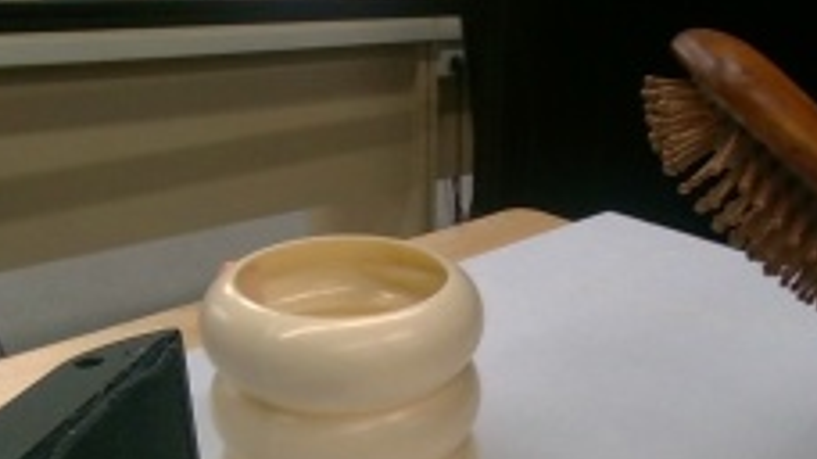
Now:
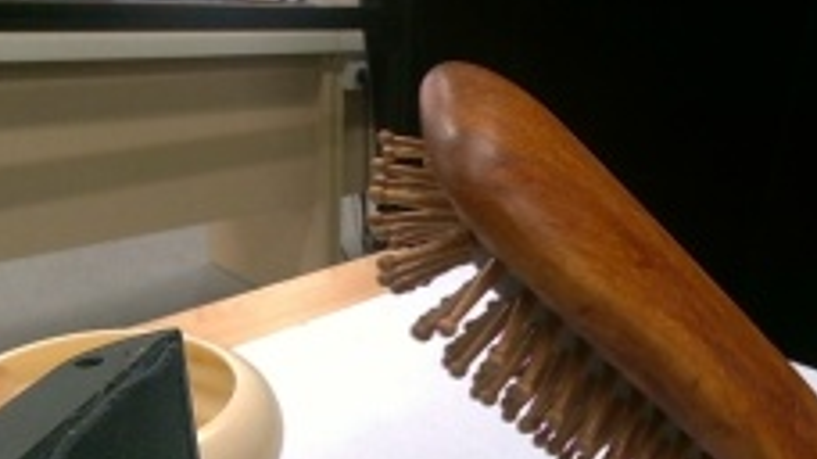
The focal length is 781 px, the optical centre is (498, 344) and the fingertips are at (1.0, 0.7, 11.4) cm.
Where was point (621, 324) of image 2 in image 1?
out of view
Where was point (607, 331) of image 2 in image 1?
[808, 163]
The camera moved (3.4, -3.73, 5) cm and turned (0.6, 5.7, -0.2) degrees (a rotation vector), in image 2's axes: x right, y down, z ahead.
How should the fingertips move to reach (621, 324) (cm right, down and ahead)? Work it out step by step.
Match in image 1: out of view, so can't triangulate
Depth by eye: about 11.6 cm
Right of the camera = (x - centre x) * depth / focal length = (621 - 498) * 11.6 / 781 = 1.8 cm
Down from the camera = (y - centre y) * depth / focal length = (324 - 344) * 11.6 / 781 = -0.3 cm
Offset = (right, down, depth) - fingertips = (1.8, -0.3, 11.6) - (1.0, 0.7, 11.4) = (0.8, -1.0, 0.2) cm
Between the fingers? maybe
